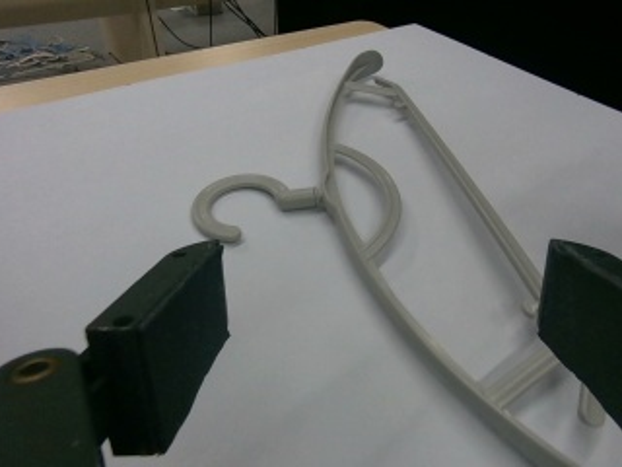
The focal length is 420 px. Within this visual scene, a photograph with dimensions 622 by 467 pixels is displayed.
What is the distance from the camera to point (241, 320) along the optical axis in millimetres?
224

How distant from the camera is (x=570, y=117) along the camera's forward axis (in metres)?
0.408

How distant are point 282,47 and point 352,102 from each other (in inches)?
7.94

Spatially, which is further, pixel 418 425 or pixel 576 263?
pixel 418 425

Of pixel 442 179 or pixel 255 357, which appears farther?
pixel 442 179

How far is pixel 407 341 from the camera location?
8.61 inches

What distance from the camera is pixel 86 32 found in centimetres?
205.8

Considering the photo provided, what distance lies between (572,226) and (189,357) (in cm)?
29.8

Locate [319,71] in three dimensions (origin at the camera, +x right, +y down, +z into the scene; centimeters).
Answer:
(1.0, -17.6, 45.7)

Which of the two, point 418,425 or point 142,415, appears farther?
point 418,425

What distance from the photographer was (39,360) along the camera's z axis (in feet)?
0.222

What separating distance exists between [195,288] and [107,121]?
0.324 meters

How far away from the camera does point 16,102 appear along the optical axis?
0.415 metres

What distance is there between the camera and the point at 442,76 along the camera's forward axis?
1.527 feet

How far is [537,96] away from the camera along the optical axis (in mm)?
443

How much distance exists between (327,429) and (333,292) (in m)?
0.076

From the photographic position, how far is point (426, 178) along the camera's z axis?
32.5 centimetres

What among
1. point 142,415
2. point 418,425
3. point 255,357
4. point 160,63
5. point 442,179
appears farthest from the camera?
point 160,63

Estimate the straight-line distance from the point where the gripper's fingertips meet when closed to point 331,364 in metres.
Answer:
0.112

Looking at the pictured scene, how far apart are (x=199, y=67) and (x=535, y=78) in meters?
0.397

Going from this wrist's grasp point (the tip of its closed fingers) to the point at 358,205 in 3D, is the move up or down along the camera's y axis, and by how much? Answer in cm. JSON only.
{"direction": "up", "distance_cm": 2.7}

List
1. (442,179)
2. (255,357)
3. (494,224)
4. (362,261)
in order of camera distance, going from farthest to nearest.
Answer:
(442,179) > (494,224) > (362,261) > (255,357)

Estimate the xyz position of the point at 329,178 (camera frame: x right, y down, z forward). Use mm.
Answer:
(14, -40, 302)

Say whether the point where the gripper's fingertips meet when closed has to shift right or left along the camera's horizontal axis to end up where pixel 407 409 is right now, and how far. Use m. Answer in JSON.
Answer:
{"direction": "right", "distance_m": 0.025}

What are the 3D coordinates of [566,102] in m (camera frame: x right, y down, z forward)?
(0.280, -0.144, 0.436)

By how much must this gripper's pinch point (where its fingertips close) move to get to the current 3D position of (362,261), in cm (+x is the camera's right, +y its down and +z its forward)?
(1.1, 0.9, 13.5)

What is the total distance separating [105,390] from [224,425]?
129 mm
